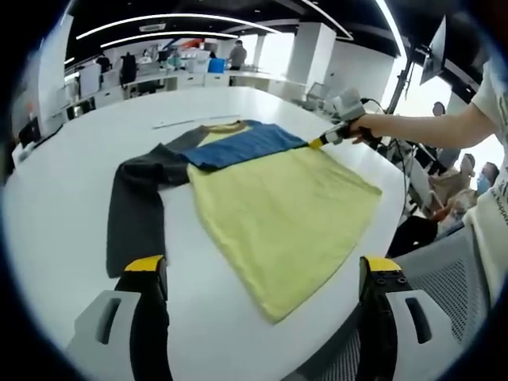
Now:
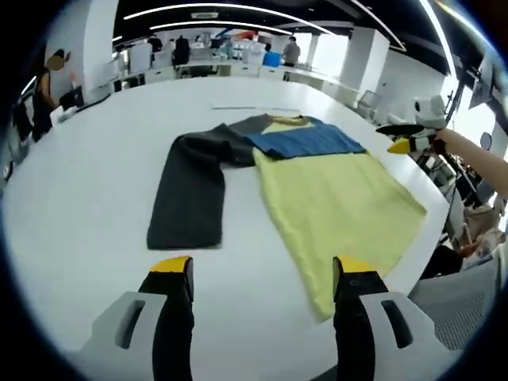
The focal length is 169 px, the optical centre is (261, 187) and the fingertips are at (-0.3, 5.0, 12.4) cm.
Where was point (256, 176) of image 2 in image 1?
[191, 192]
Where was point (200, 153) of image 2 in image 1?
[138, 179]
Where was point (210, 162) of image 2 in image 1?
[147, 186]
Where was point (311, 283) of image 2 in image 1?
[255, 289]
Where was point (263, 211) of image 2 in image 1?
[200, 226]
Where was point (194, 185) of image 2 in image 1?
[137, 210]
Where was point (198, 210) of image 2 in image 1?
[142, 235]
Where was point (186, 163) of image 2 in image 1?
[127, 190]
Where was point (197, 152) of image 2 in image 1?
[135, 178]
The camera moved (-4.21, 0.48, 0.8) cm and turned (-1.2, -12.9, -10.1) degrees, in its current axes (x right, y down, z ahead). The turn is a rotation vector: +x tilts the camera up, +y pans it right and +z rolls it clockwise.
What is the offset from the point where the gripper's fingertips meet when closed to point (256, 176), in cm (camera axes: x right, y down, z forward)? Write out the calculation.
Match in image 1: (191, 192)
Lens distortion: too large to triangulate
Depth by eye ≈ 25.4 cm
Right of the camera = (x − centre x) × depth ÷ focal length = (256 − 261) × 25.4 ÷ 169 = -0.8 cm
Down from the camera = (y − centre y) × depth ÷ focal length = (176 − 187) × 25.4 ÷ 169 = -1.7 cm
Offset = (right, down, depth) − fingertips = (-0.8, -1.7, 25.4) − (-0.3, 5.0, 12.4) = (-0.5, -6.7, 13.0) cm
Between the fingers? no
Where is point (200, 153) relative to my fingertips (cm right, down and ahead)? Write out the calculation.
Match in image 1: (138, 179)
Lens distortion: too large to triangulate
Depth by eye ≈ 24.9 cm
Right of the camera ≈ -9.6 cm
Down from the camera ≈ -5.3 cm
Offset = (right, down, depth) − fingertips = (-9.6, -5.3, 24.9) − (-0.3, 5.0, 12.4) = (-9.3, -10.3, 12.5) cm
Between the fingers? no
